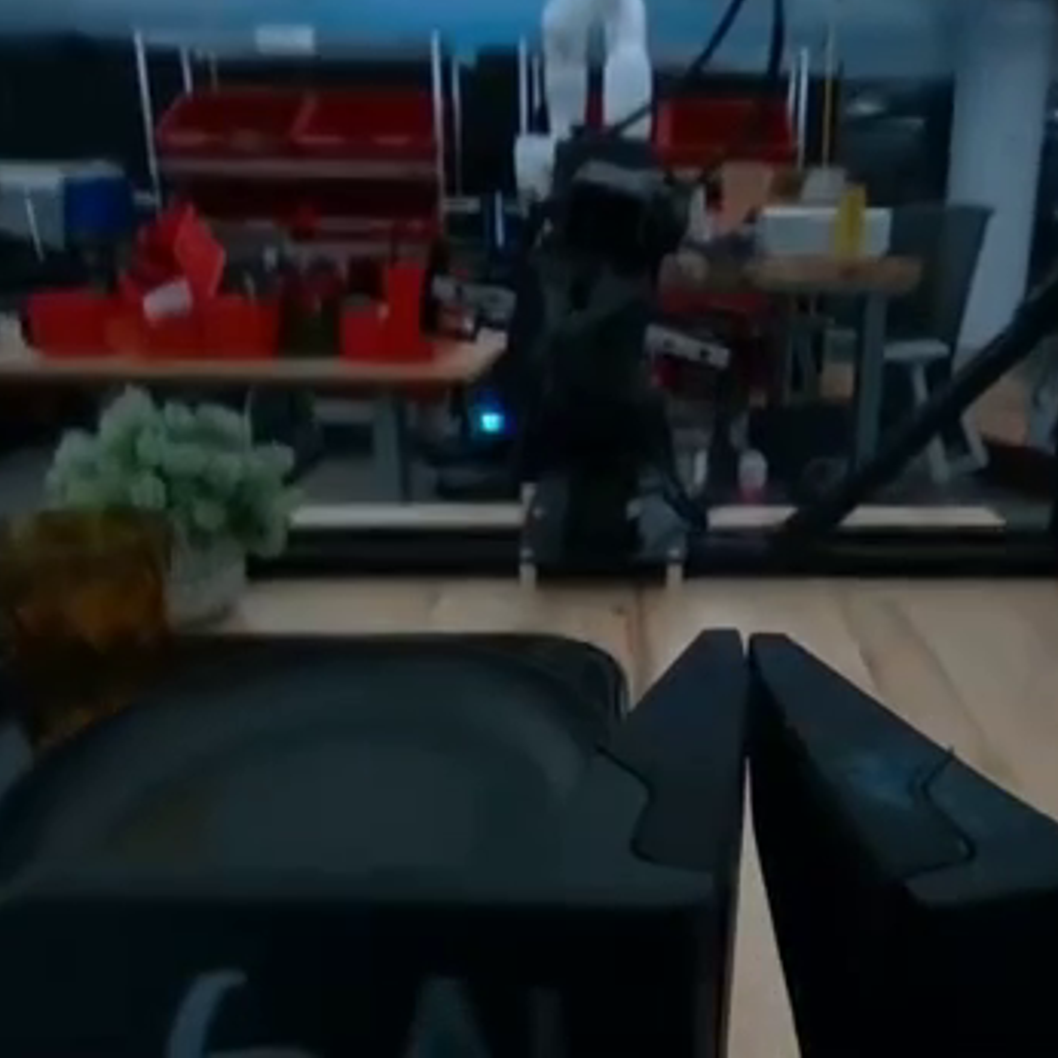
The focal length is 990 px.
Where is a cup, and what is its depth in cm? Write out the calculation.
Pixel: (62, 567)
Endpoints: (53, 513), (120, 706)
Size in pixels = sqrt((120 - 53)^2 + (706 - 513)^2) = 204 px
Real size: about 10.5 cm
Distance from the camera = focal length * real size / size in pixels = 990 * 10.5 / 204 = 51.0 cm
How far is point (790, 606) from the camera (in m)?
0.688
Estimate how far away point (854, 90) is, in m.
4.314
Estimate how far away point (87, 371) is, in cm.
208.1
